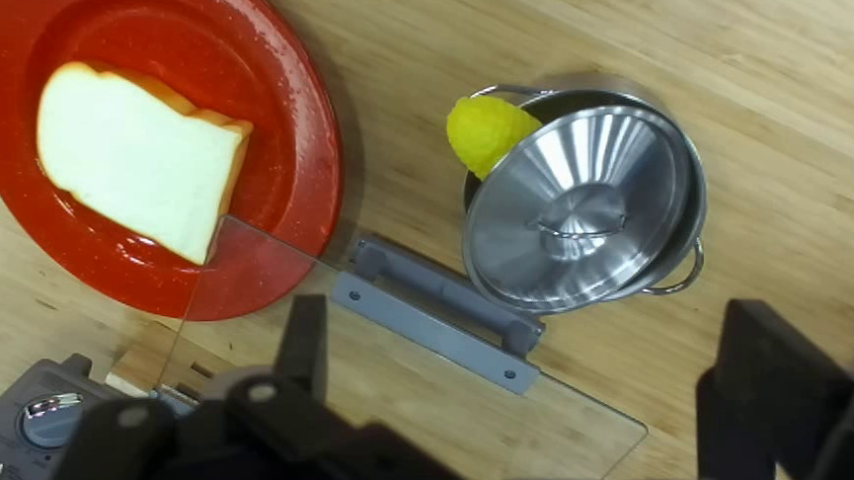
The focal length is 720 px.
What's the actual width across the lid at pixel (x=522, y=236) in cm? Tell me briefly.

The lid at pixel (x=522, y=236): about 12.2cm.

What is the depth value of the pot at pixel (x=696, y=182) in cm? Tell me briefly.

36.1cm or so.

